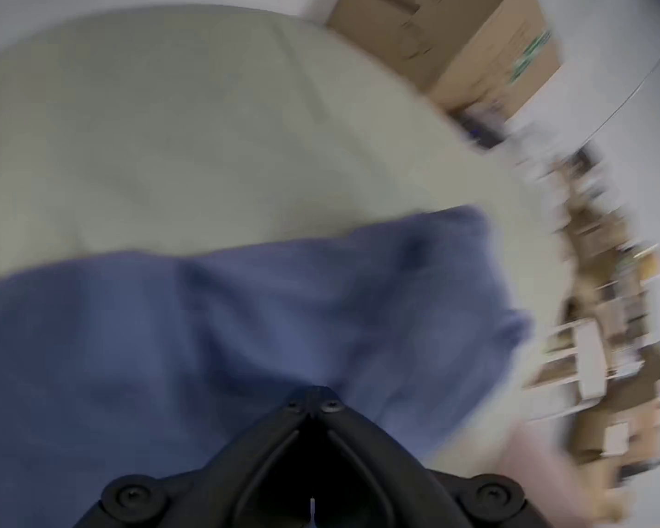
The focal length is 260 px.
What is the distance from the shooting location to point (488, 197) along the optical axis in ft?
1.289

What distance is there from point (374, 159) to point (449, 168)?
173mm

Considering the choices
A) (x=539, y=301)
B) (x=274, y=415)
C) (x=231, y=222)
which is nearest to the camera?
(x=274, y=415)

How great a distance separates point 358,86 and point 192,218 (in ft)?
1.215

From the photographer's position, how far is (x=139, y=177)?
129 millimetres

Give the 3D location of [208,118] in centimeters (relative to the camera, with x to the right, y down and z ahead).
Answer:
(-9.7, -12.2, 18.0)

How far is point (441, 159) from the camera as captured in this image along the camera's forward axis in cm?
35.6

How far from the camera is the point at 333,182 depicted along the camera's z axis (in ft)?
0.666

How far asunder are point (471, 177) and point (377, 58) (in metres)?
0.543

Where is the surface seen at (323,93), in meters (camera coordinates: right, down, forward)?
(-0.005, -0.218, 0.290)

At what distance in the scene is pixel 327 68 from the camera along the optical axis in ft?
1.177

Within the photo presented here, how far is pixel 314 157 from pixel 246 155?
0.058m

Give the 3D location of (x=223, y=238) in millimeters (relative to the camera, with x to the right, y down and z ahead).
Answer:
(-61, -15, 141)

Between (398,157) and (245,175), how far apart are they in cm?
18.7

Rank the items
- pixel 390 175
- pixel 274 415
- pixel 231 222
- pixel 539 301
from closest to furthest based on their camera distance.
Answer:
pixel 274 415
pixel 231 222
pixel 390 175
pixel 539 301

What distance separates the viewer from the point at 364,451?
0.061 meters

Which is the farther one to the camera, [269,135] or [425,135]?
[425,135]

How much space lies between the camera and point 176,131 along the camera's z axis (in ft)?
0.522

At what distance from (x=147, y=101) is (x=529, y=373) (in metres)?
0.508

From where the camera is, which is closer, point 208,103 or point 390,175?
point 208,103

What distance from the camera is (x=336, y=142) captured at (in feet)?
0.770

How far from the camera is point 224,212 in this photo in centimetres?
14.7

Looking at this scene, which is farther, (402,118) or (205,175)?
(402,118)
